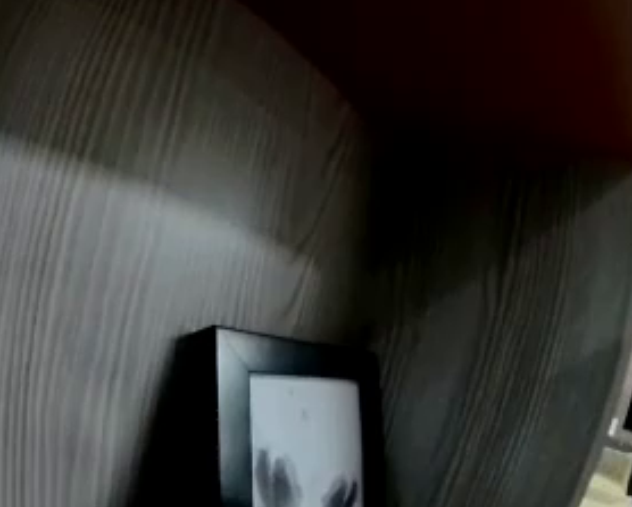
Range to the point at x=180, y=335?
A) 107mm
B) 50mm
A
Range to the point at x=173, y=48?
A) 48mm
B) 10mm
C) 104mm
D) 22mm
C
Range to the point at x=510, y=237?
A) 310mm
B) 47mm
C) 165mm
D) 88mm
C
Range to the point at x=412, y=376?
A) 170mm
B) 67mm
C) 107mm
A
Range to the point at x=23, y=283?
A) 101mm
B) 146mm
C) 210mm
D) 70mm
D
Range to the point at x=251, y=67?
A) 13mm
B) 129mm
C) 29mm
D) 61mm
B
